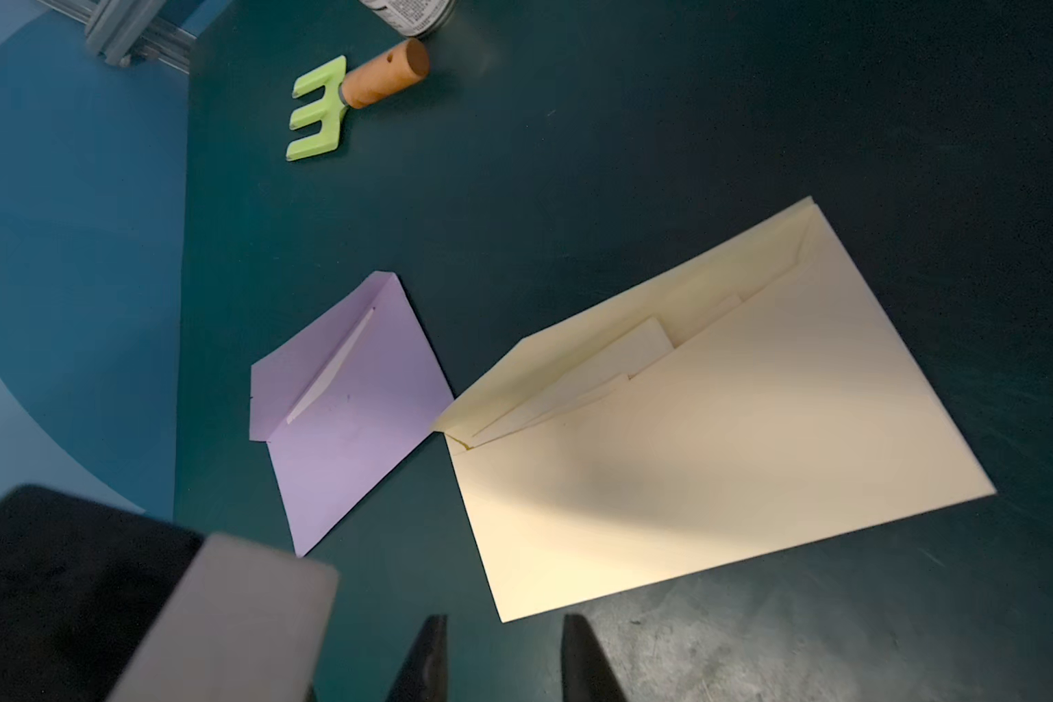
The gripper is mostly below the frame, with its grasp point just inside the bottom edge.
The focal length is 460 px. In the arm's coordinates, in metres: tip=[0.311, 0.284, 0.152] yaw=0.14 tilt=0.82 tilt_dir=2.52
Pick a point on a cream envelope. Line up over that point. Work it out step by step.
Cream envelope: at (775, 435)
Going straight down, the gripper lands at: (696, 525)
Error right in the picture ≈ 0.032 m
Error up in the picture ≈ 0.039 m
Picture right, in the arm's axes = (cos(yaw), sin(yaw)) = (cos(0.14), sin(0.14)) = (0.990, 0.140)
Picture up, in the arm's axes = (-sin(yaw), cos(yaw)) = (-0.140, 0.990)
Move = error right · picture right + error up · picture up = 0.032 · (0.990, 0.140) + 0.039 · (-0.140, 0.990) = (0.026, 0.043) m
Target = tip + move = (0.311, 0.284) + (0.026, 0.043) = (0.337, 0.327) m
Distance to move = √(0.026² + 0.043²) = 0.050 m
Already lined up (within 0.02 m)? 0.050 ≥ 0.02, so no
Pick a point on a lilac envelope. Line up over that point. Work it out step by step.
Lilac envelope: at (350, 389)
Going straight down, the gripper lands at: (696, 525)
Error right in the picture ≈ -0.252 m
Error up in the picture ≈ 0.064 m
Picture right, in the arm's axes = (cos(yaw), sin(yaw)) = (cos(0.14), sin(0.14)) = (0.990, 0.140)
Picture up, in the arm's axes = (-sin(yaw), cos(yaw)) = (-0.140, 0.990)
Move = error right · picture right + error up · picture up = -0.252 · (0.990, 0.140) + 0.064 · (-0.140, 0.990) = (-0.258, 0.028) m
Target = tip + move = (0.311, 0.284) + (-0.258, 0.028) = (0.053, 0.312) m
Distance to move = √((-0.258)² + 0.028²) = 0.260 m
Already lined up (within 0.02 m)? 0.260 ≥ 0.02, so no
